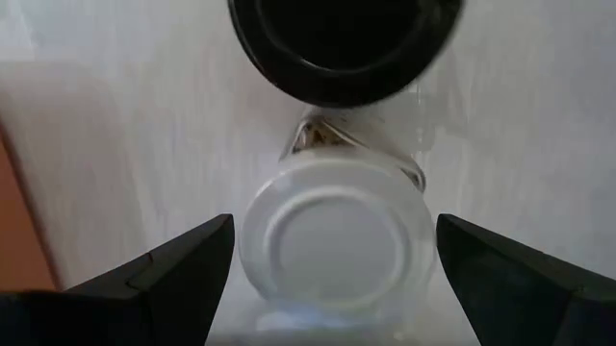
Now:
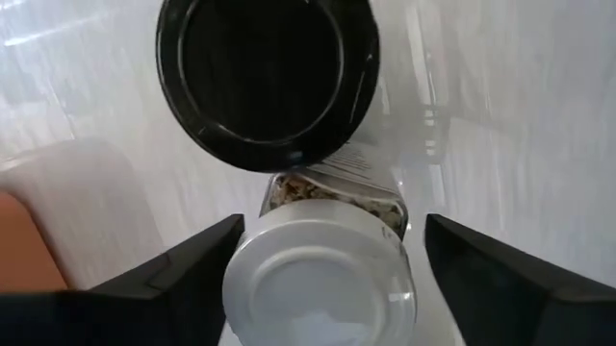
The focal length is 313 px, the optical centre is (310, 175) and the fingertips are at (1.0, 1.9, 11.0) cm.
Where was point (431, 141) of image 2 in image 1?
[421, 129]
